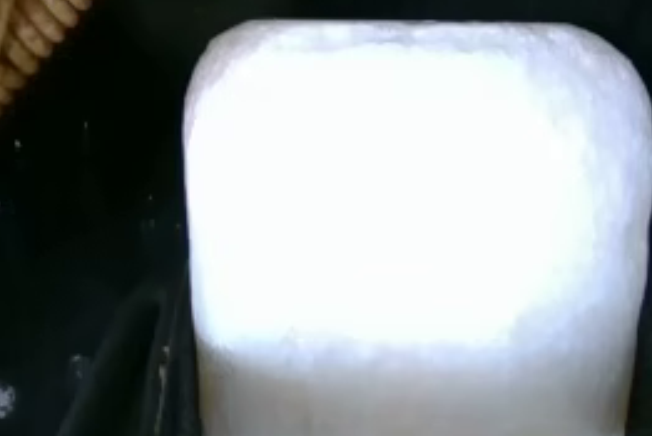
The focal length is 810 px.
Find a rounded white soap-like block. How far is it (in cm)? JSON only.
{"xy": [421, 155], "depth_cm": 9.9}
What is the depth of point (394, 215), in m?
0.101
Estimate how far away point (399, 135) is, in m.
0.098
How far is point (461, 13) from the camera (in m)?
0.108
